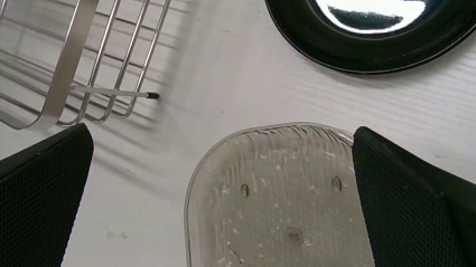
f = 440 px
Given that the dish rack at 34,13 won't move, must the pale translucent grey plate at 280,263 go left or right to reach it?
Left
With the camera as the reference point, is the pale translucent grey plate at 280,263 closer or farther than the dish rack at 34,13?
Closer
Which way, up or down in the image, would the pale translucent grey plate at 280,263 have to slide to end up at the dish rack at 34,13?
Up
